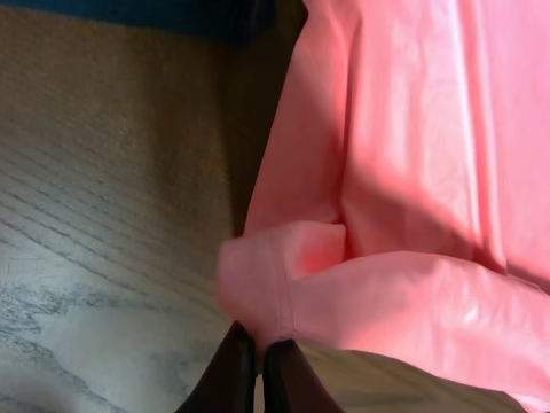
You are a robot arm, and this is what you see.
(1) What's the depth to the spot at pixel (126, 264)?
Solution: 0.203 m.
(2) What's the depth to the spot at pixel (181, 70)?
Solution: 0.198 m.
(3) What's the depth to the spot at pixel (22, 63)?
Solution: 0.172 m.
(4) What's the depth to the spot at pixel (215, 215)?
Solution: 0.217 m.
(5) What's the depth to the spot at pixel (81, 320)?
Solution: 0.199 m.
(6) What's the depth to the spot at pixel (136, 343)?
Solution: 0.211 m.
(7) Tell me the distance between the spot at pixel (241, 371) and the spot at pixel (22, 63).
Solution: 0.184 m.
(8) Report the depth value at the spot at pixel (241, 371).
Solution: 0.067 m.
